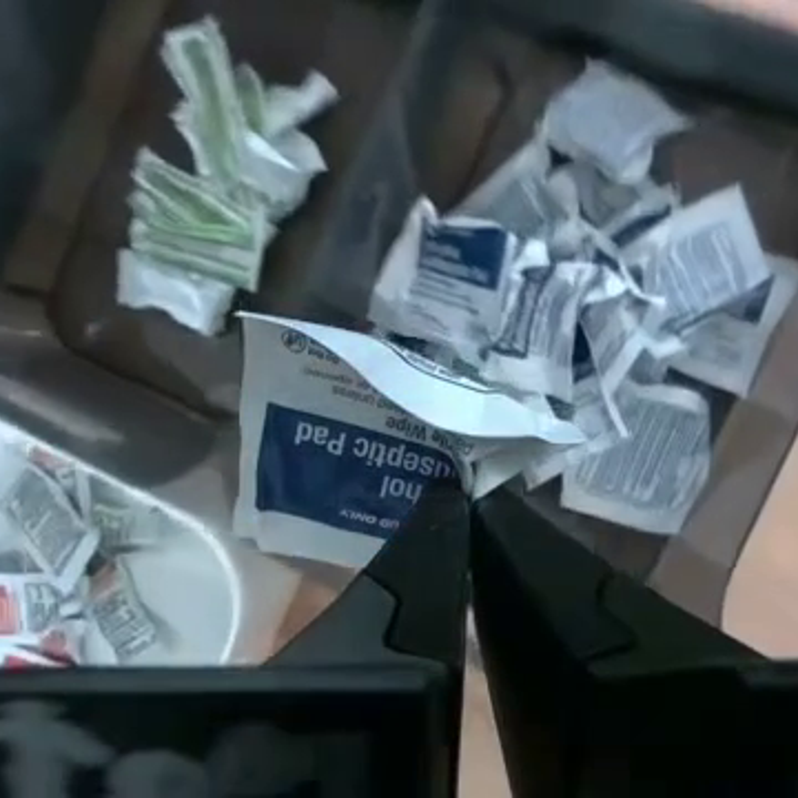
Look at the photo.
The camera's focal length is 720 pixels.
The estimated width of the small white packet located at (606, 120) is 3.9 cm.
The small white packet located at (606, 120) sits 24.2 cm from the camera.
